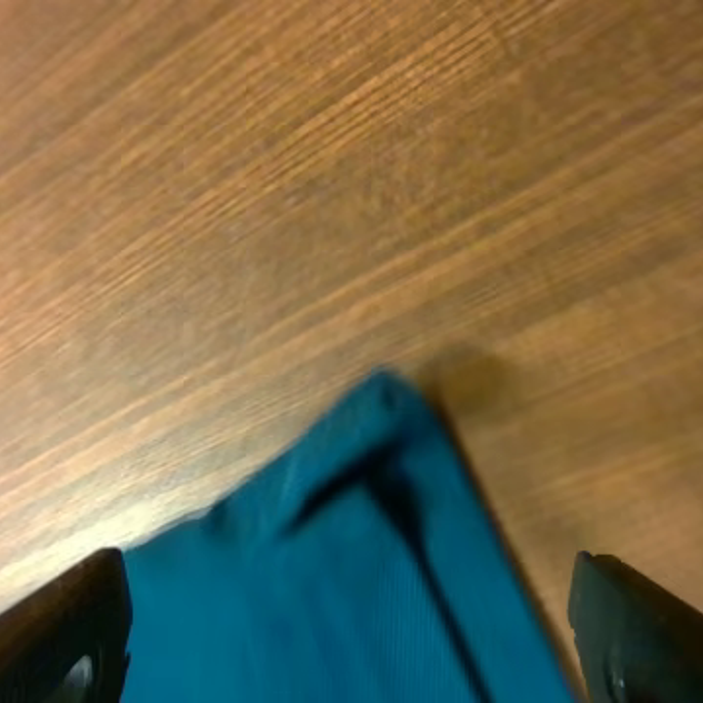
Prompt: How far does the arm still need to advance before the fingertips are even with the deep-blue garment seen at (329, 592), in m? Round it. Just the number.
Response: 0.03

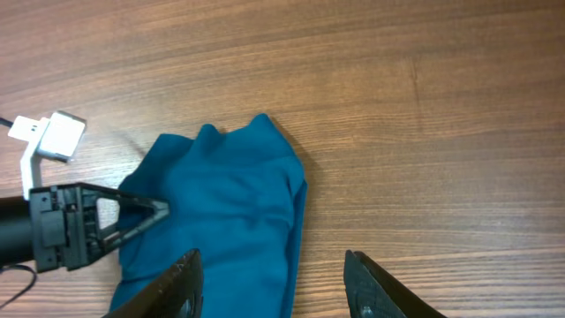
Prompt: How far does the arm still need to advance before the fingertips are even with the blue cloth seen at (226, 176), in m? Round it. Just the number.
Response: 0.21

